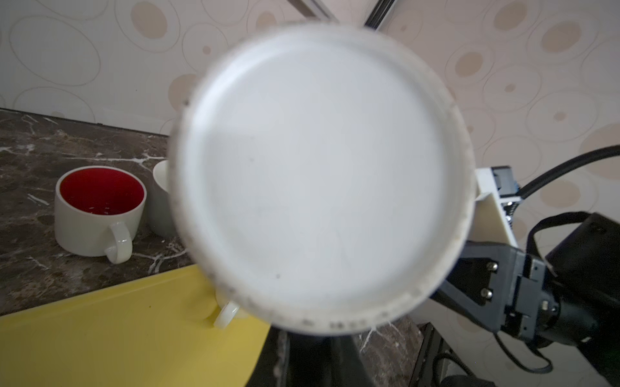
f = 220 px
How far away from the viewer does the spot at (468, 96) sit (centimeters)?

The depth of the spot at (468, 96) is 56.5 centimeters.

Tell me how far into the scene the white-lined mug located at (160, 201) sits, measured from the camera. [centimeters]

The z-distance from the camera to the white-lined mug located at (160, 201) is 30.7 centimeters.

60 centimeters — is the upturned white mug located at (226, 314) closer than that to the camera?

Yes

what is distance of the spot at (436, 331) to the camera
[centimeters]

The spot at (436, 331) appears at a camera distance of 61.8 centimeters.

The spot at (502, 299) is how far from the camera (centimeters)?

The image puts the spot at (502, 299) at a depth of 17.3 centimeters.

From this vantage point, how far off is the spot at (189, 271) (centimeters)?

From where the picture was taken, the spot at (189, 271) is about 33.7 centimeters away.

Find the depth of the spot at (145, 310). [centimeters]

Along the camera's viewing axis, the spot at (145, 310) is 27.5 centimeters out.

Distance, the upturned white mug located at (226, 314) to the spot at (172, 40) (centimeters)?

The distance from the upturned white mug located at (226, 314) to the spot at (172, 40) is 51.3 centimeters.

